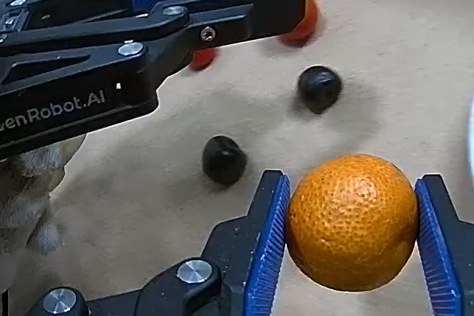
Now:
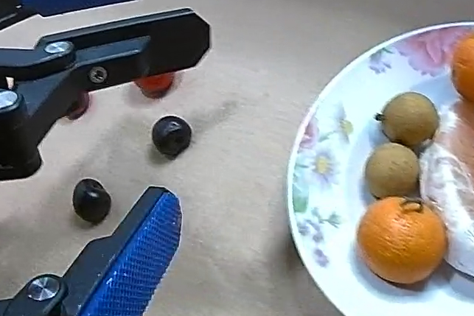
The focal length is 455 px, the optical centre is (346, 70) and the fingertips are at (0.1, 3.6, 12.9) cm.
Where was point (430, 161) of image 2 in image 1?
out of view
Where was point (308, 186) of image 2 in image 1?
out of view
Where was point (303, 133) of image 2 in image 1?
out of view
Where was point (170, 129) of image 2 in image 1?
[318, 81]
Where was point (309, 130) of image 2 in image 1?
out of view
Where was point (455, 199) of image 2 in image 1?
out of view
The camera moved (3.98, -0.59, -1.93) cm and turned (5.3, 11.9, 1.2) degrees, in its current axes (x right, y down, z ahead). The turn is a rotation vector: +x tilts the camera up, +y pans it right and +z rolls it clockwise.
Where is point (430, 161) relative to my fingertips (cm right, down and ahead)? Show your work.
Match in image 1: out of view, so can't triangulate
Estimated depth ≈ 20.2 cm
Right of the camera ≈ 3.9 cm
Down from the camera ≈ 4.1 cm
Offset = (right, down, depth) - fingertips = (3.9, 4.1, 20.2) - (0.1, 3.6, 12.9) = (3.8, 0.5, 7.3) cm
Between the fingers? no
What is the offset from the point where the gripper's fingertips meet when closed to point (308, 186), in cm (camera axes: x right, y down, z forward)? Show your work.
Match in image 1: out of view, so can't triangulate
Estimated depth ≈ 19.9 cm
Right of the camera = (x - centre x) × depth / focal length = (308 - 346) × 19.9 / 455 = -1.7 cm
Down from the camera = (y - centre y) × depth / focal length = (186 - 70) × 19.9 / 455 = 5.1 cm
Offset = (right, down, depth) - fingertips = (-1.7, 5.1, 19.9) - (0.1, 3.6, 12.9) = (-1.8, 1.5, 7.0) cm
Between the fingers? no
